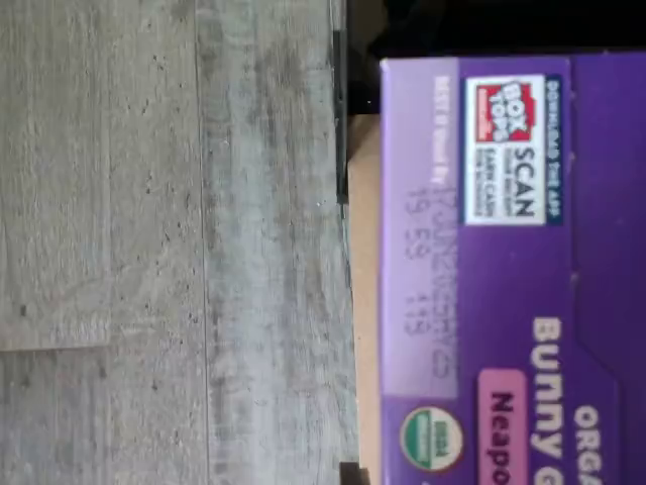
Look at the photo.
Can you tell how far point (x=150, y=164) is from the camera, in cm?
38.2 cm
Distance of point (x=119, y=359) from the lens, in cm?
36.9 cm
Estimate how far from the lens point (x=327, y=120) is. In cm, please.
38.6 cm
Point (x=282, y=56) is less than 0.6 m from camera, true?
yes
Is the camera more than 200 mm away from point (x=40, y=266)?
yes
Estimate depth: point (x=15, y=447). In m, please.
0.363 m
